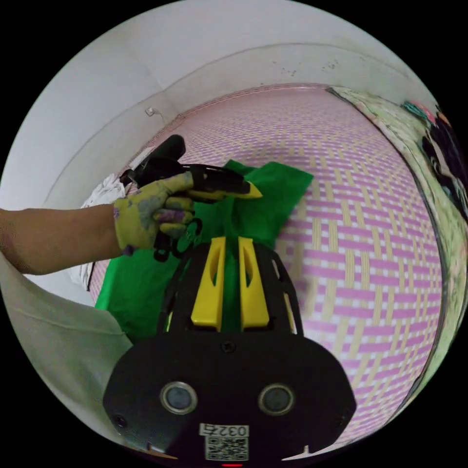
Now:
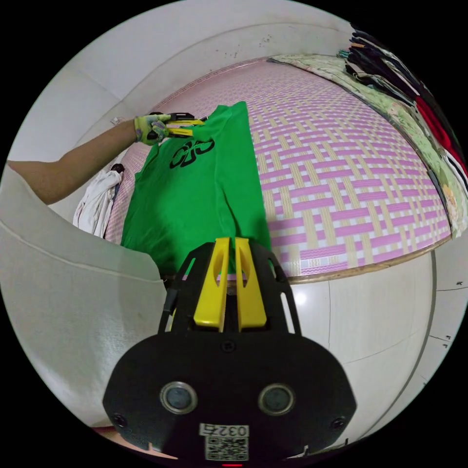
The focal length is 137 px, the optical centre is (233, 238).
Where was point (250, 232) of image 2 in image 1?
hidden
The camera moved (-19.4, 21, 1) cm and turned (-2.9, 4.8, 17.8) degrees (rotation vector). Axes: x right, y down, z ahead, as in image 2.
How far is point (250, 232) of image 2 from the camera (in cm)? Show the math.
In image 1: hidden, so can't triangulate
Estimated depth ≈ 38.5 cm
